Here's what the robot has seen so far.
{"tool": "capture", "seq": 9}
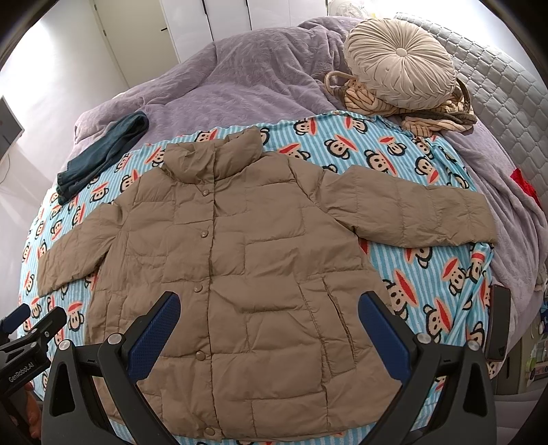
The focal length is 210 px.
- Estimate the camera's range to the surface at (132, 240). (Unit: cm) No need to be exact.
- Maybe 36 cm.
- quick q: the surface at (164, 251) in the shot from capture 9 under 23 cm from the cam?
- No
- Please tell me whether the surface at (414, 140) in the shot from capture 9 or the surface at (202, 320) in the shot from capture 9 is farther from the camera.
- It would be the surface at (414, 140) in the shot from capture 9.
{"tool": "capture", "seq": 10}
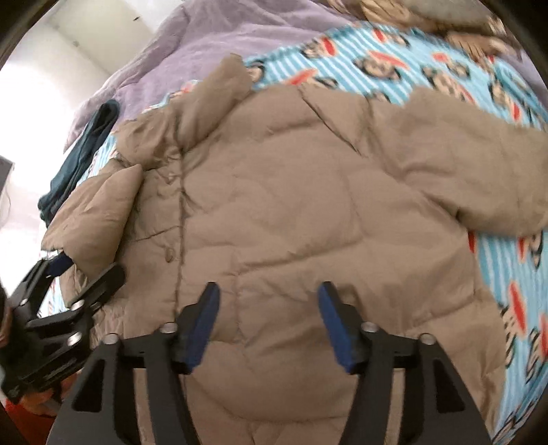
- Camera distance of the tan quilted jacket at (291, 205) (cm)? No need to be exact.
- Close to 16 cm.
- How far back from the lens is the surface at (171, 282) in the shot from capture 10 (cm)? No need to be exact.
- About 18 cm.
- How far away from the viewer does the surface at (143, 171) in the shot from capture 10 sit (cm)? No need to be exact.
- That's 24 cm.
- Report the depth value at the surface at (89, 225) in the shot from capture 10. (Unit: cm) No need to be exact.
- 17 cm from the camera.
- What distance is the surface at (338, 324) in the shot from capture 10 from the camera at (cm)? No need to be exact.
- Looks like 8 cm.
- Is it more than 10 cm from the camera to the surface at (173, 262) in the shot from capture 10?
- Yes
